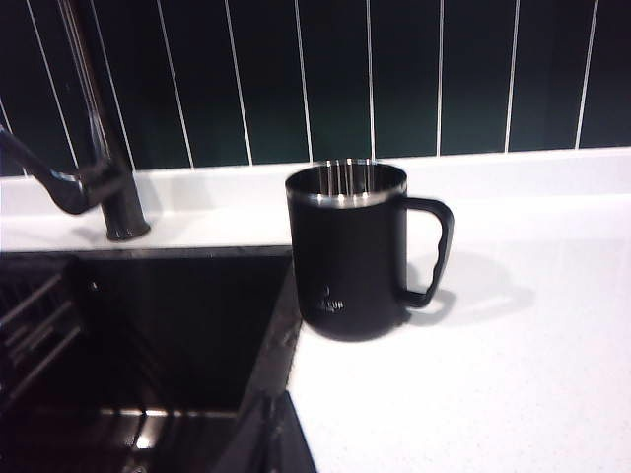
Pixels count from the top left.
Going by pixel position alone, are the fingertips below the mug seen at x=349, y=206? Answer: Yes.
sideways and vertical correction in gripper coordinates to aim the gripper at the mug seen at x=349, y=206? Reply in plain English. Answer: The alignment correction needed for the mug seen at x=349, y=206 in the gripper's own frame is 2.3 cm right and 5.0 cm down.
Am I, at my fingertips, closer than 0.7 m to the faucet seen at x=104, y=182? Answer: yes
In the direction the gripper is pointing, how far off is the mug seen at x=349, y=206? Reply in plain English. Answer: The remaining forward travel before the fingers are even with the mug seen at x=349, y=206 is 18.8 cm.
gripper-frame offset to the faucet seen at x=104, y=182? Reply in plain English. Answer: The hand-frame displacement from the fingertips to the faucet seen at x=104, y=182 is 22.7 cm left, 11.9 cm down and 36.5 cm forward.
